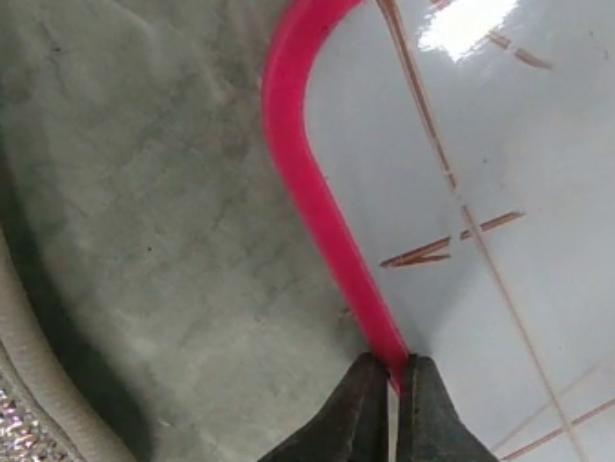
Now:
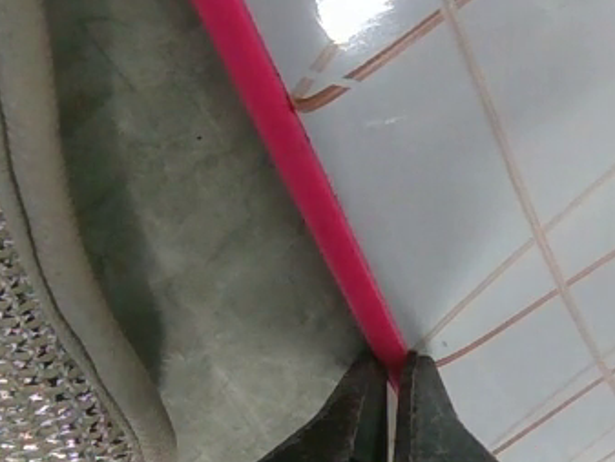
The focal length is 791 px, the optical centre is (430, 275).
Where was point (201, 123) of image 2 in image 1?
[149, 238]
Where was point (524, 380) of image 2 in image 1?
[505, 441]
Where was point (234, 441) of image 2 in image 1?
out of view
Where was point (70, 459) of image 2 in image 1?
out of view
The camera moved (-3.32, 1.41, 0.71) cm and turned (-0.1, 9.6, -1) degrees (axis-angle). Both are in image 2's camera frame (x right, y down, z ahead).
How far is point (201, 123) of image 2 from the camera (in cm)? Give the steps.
In image 1: (149, 238)
Lens distortion: small
Corrected for the turn = (149, 238) rotated by (0.1, -9.6, 1) degrees = (-11, 227)
Parallax in x = -11 - 201 = -212 px
Pixels from centre = -11 - 430 = -441 px
Depth = (focal length * move right - pixels from centre * move ahead) / parallax = (791 * (-3.32) - (-441) * 0.71) / (-212) = (-2626.12 - (-313.11)) / (-212) = -2313.01 / (-212) = 10.9 cm
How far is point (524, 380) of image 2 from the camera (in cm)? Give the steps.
In image 1: (505, 441)
Lens distortion: small
Corrected for the turn = (505, 441) rotated by (0.1, -9.6, 1) degrees = (369, 439)
Parallax in x = 369 - 524 = -155 px
Pixels from centre = 369 - 430 = -61 px
Depth = (focal length * move right - pixels from centre * move ahead) / parallax = (791 * (-3.32) - (-61) * 0.71) / (-155) = (-2626.12 - (-43.31)) / (-155) = -2582.81 / (-155) = 16.7 cm
